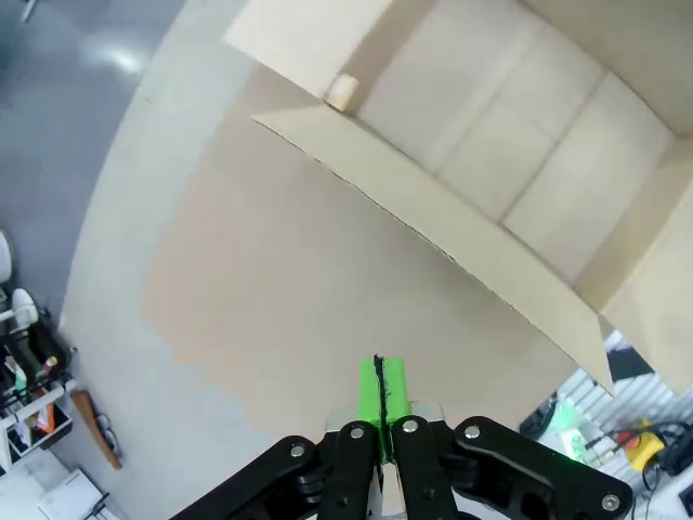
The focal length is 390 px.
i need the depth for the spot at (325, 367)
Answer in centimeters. Around 54.9 centimetres.
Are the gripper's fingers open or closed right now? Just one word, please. Closed
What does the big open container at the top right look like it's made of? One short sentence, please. It looks like it's made of cardboard.
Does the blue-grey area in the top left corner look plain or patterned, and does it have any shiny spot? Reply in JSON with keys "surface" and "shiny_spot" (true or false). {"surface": "plain", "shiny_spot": true}
